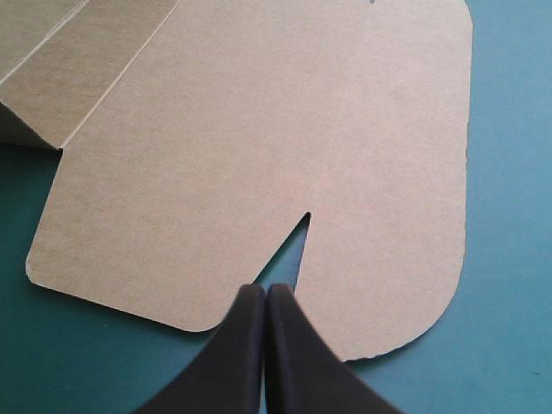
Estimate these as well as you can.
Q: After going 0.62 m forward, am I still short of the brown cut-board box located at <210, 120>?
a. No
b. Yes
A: a
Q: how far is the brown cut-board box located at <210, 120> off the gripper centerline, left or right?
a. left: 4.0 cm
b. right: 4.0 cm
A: a
